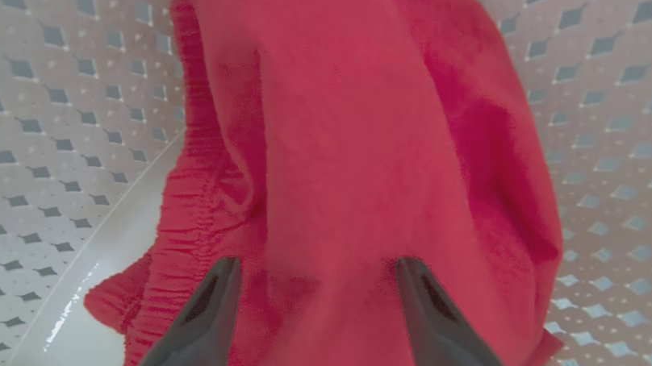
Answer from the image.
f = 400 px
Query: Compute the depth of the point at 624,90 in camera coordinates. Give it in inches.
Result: 4.8 in
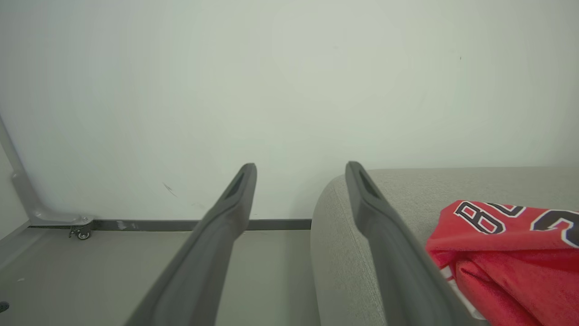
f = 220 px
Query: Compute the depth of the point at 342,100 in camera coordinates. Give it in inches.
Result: 26.4 in
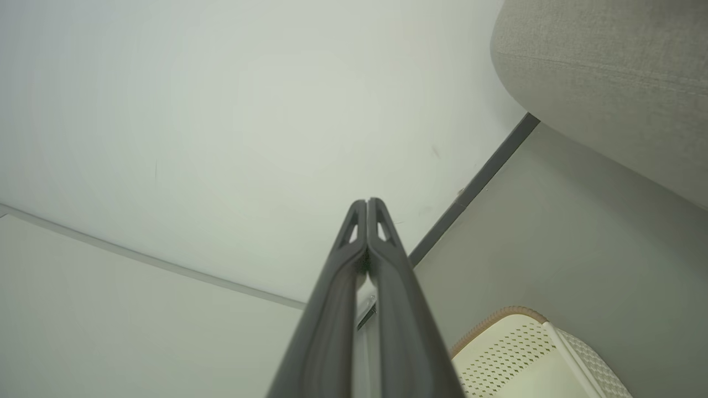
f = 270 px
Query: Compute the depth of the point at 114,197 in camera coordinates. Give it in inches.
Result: 31.3 in
